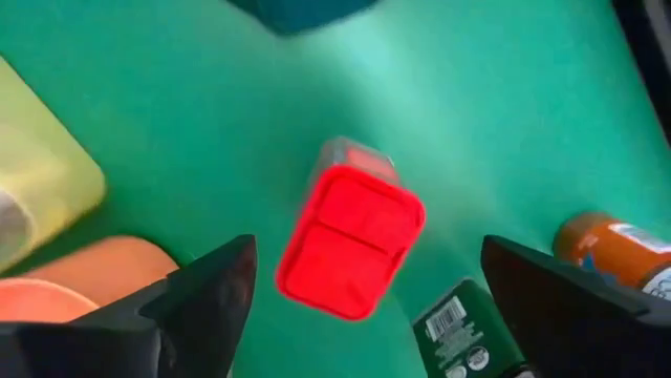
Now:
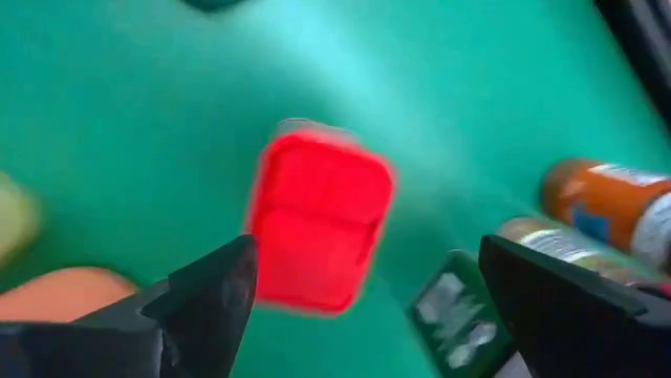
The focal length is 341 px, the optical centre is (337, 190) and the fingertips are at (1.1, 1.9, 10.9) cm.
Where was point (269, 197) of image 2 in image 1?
[316, 215]
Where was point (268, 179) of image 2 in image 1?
[319, 200]
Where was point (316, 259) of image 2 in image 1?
[346, 274]
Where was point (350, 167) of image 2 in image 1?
[388, 201]
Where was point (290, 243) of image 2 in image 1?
[327, 256]
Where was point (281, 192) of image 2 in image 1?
[326, 212]
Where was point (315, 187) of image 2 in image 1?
[356, 214]
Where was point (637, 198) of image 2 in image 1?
[648, 264]
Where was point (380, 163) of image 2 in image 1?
[414, 201]
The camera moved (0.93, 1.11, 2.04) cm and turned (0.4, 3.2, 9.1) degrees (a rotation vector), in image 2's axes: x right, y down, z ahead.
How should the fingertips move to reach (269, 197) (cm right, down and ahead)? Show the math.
Match in image 1: (316, 215)
Lens distortion: small
Corrected for the turn = (316, 215) rotated by (-0.4, -3.2, -9.1) degrees = (301, 222)
Shift in x = 301 - 269 = 32 px
Pixels from centre = 301 - 337 = -36 px
Depth = (focal length * move right - pixels from centre * move ahead) / shift = (341 * 0.93 - (-36) * 2.04) / 32 = (317.13 - (-73.44)) / 32 = 390.57 / 32 = 12.2 cm
Right of the camera = (x - centre x) * depth / focal length = (269 - 337) * 12.2 / 341 = -2.4 cm
Down from the camera = (y - centre y) * depth / focal length = (197 - 190) * 12.2 / 341 = 0.3 cm
Offset = (right, down, depth) - fingertips = (-2.4, 0.3, 12.2) - (1.1, 1.9, 10.9) = (-3.5, -1.6, 1.3) cm
If I closed now, would that point be between the fingertips? no
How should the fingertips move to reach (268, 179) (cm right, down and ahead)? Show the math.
Match in image 1: (319, 200)
Lens distortion: small
Corrected for the turn = (319, 200) rotated by (-0.4, -3.2, -9.1) degrees = (302, 207)
Shift in x = 302 - 268 = 34 px
Pixels from centre = 302 - 337 = -35 px
Depth = (focal length * move right - pixels from centre * move ahead) / shift = (341 * 0.93 - (-35) * 2.04) / 34 = (317.13 - (-71.4)) / 34 = 388.53 / 34 = 11.4 cm
Right of the camera = (x - centre x) * depth / focal length = (268 - 337) * 11.4 / 341 = -2.3 cm
Down from the camera = (y - centre y) * depth / focal length = (179 - 190) * 11.4 / 341 = -0.4 cm
Offset = (right, down, depth) - fingertips = (-2.3, -0.4, 11.4) - (1.1, 1.9, 10.9) = (-3.4, -2.3, 0.5) cm
If I closed now, would that point be between the fingertips? no
